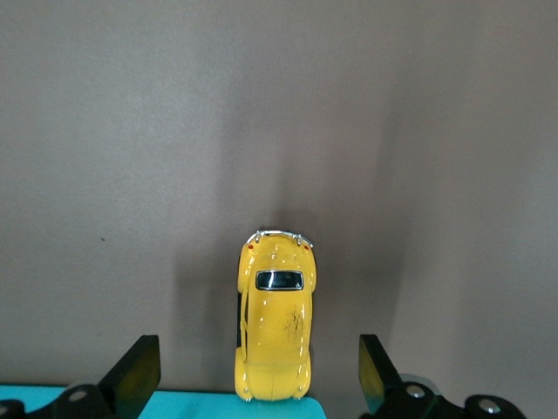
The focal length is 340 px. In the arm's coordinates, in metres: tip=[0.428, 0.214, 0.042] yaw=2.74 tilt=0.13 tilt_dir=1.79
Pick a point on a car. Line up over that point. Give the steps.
Car: pixel (277, 278)
Going straight down, the gripper lands at: (260, 328)
Gap right in the image ≈ 0.010 m
Gap up in the image ≈ 0.026 m
Image right, in the arm's axes = (cos(yaw), sin(yaw)) = (cos(2.74), sin(2.74)) = (-0.920, 0.391)
Image up, in the arm's axes = (-sin(yaw), cos(yaw)) = (-0.391, -0.920)
Move = gap right × image right + gap up × image up = 0.010 × (-0.920, 0.391) + 0.026 × (-0.391, -0.920) = (-0.019, -0.020) m
New position = tip + move = (0.428, 0.214) + (-0.019, -0.020) = (0.409, 0.194) m
Length of the move = √((-0.019)² + (-0.020)²) = 0.028 m
Lined up already (within 0.02 m)? 0.028 ≥ 0.02, so no
